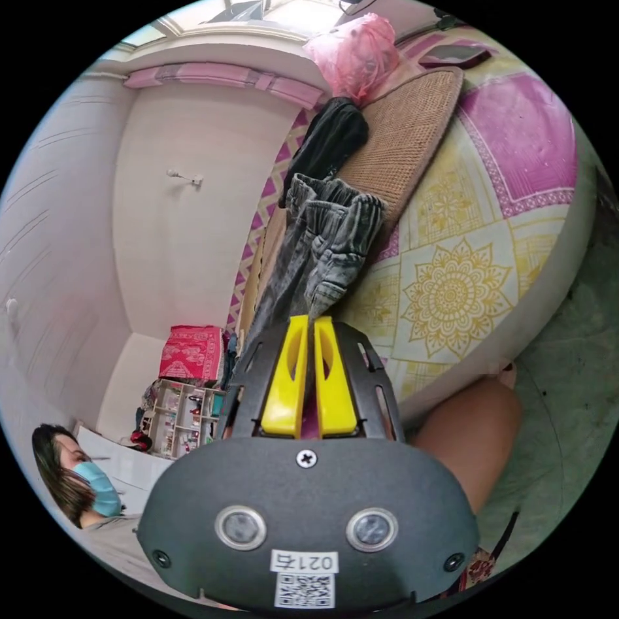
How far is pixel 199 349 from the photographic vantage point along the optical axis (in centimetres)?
324.7

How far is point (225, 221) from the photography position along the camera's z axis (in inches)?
91.02

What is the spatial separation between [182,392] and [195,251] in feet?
8.48

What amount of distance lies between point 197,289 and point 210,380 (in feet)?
5.39

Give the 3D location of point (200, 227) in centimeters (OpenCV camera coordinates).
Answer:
(-157.4, -119.8, 228.3)

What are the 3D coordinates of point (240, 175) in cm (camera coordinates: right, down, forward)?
(-88.8, -171.3, 194.0)

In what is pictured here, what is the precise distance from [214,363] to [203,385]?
0.50m

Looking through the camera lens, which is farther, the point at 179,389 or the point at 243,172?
the point at 179,389

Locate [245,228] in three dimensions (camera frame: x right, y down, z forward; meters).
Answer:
(-0.913, -1.158, 2.435)

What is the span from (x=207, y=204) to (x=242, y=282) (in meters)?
1.35

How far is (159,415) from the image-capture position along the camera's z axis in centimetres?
245.7

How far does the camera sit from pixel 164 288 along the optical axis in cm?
277.6

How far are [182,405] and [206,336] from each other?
4.833 ft

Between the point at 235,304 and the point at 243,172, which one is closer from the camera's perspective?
the point at 243,172

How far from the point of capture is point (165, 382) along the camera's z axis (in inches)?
110.63

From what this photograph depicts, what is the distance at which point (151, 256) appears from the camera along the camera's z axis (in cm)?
233.6

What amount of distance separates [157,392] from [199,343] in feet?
4.33

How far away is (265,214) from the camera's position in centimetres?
233.3

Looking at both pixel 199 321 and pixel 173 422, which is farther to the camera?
pixel 199 321

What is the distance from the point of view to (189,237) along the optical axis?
234.1 centimetres

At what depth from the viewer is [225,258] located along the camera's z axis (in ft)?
8.81
